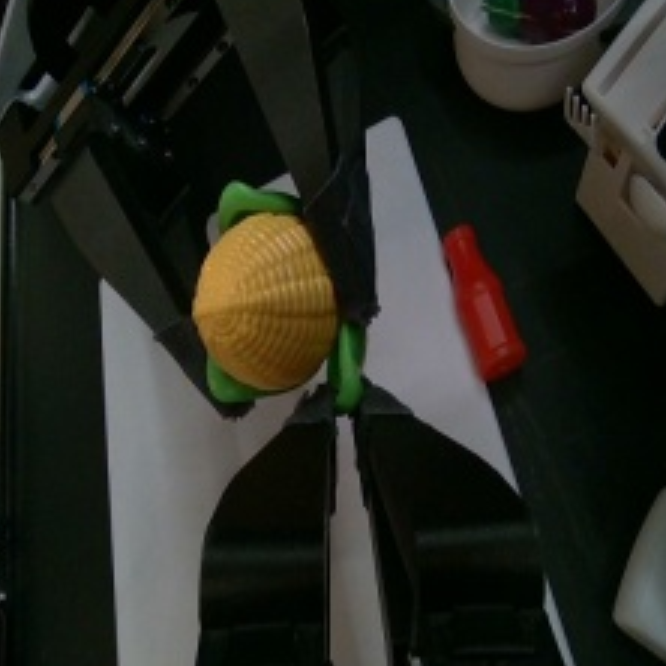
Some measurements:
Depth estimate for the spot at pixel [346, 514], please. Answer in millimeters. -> Roughly 276 millimeters from the viewpoint.
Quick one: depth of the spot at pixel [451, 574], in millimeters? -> Roughly 71 millimeters from the viewpoint.
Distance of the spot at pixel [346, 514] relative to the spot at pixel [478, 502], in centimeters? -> Close to 20.8 centimeters.
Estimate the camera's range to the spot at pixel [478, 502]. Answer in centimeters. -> The depth is 7.8 centimeters.
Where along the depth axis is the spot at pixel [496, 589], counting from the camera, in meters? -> The spot at pixel [496, 589] sits about 0.071 meters away.
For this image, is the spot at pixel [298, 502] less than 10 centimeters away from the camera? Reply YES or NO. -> YES
